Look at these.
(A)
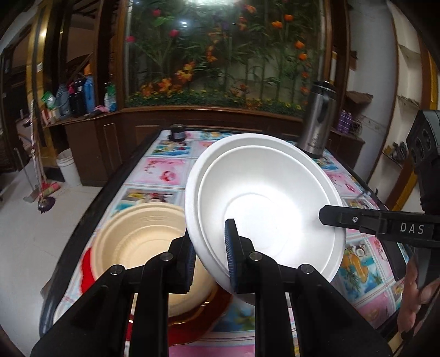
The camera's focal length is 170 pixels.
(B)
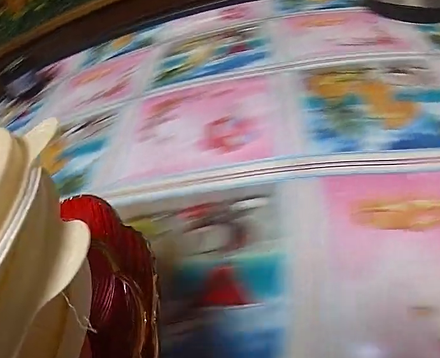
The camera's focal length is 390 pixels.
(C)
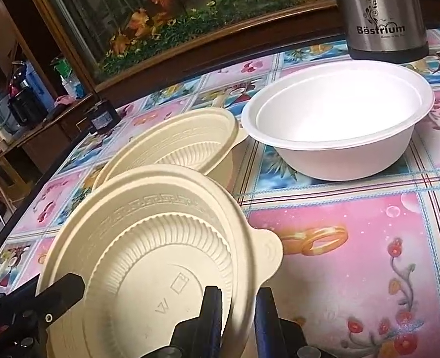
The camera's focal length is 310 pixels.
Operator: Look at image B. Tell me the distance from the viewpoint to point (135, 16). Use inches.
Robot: 48 inches.
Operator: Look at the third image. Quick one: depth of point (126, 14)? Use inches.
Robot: 49 inches.
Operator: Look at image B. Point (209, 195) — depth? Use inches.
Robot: 10 inches.
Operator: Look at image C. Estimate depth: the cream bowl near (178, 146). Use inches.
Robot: 13 inches.
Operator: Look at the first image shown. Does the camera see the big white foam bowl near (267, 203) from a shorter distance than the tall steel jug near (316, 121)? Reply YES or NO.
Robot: YES.
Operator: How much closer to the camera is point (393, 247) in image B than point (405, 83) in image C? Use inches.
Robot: 1 inch.
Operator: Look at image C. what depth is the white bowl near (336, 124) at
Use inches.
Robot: 11 inches.
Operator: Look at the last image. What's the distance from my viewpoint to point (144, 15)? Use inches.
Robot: 48 inches.
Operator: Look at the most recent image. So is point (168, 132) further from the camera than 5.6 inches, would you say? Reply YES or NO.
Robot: YES.
